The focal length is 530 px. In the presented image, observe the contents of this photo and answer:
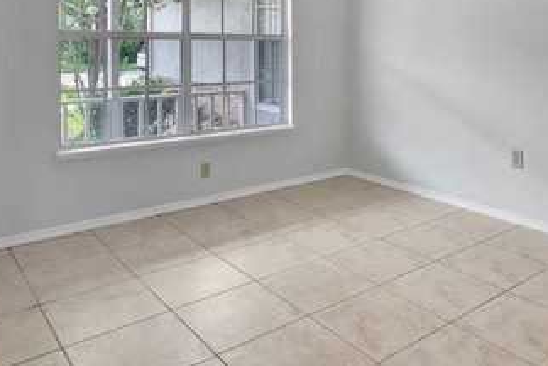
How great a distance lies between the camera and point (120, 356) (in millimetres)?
2414

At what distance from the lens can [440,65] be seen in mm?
4116

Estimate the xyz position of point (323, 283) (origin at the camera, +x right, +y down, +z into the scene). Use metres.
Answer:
(0.29, 0.54, 2.96)

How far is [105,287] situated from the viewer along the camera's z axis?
10.1ft

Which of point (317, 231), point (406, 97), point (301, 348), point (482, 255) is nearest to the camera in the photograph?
point (301, 348)

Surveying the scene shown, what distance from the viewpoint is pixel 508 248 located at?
129 inches

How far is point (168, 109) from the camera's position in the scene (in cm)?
431

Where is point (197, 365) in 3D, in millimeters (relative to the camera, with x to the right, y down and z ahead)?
(-294, 731, 2310)

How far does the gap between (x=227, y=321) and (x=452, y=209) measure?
223cm

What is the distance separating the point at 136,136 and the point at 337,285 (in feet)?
6.90

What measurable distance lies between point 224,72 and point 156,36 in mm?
657

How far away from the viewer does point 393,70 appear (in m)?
4.59

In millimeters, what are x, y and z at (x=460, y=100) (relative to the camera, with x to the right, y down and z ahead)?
(1496, -655, 3996)

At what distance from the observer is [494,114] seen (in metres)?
3.74

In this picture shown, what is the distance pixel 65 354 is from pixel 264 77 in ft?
9.71

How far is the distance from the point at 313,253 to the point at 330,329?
3.06 feet

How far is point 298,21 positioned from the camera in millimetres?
4709

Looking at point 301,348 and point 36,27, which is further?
point 36,27

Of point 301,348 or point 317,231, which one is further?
point 317,231

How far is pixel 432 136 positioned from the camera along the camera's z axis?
14.1 feet

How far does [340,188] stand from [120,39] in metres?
2.21

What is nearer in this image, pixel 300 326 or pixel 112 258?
pixel 300 326

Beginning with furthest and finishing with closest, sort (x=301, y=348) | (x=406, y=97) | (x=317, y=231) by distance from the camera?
1. (x=406, y=97)
2. (x=317, y=231)
3. (x=301, y=348)
